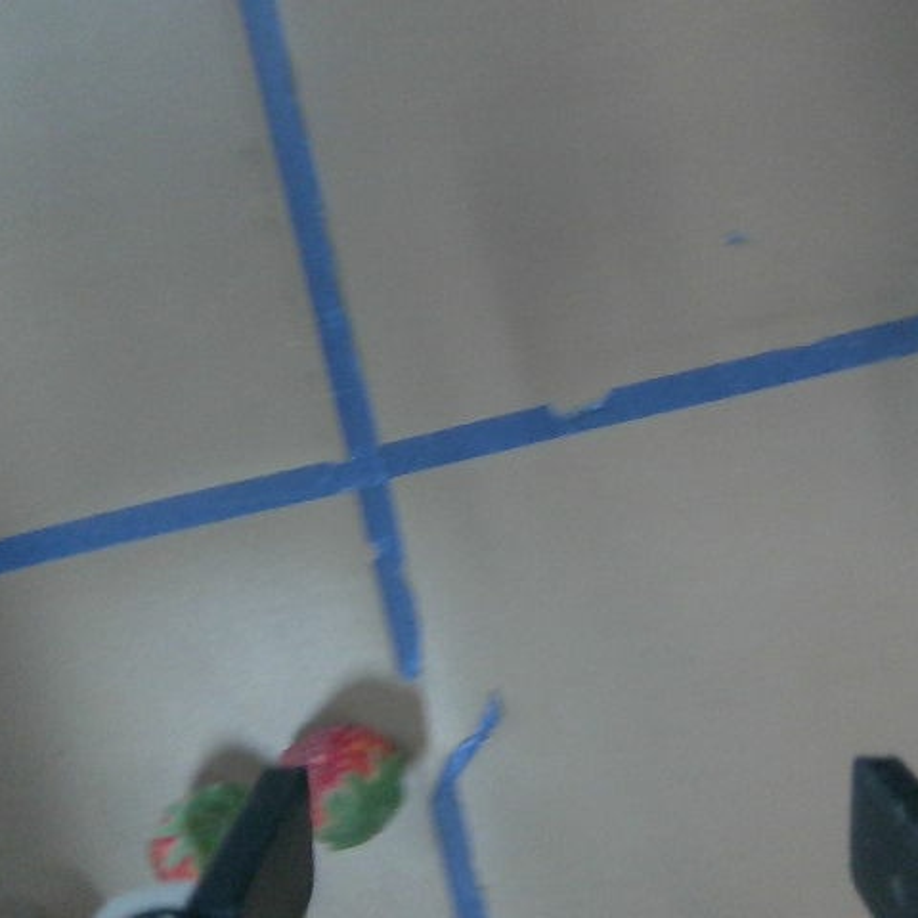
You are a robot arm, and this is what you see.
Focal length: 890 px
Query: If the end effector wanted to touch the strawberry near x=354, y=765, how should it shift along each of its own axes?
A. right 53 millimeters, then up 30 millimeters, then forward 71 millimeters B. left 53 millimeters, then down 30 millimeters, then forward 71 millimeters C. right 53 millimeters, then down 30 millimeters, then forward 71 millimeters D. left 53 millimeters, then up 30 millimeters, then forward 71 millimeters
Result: B. left 53 millimeters, then down 30 millimeters, then forward 71 millimeters
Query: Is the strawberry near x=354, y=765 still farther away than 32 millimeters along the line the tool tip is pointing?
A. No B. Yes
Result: B. Yes
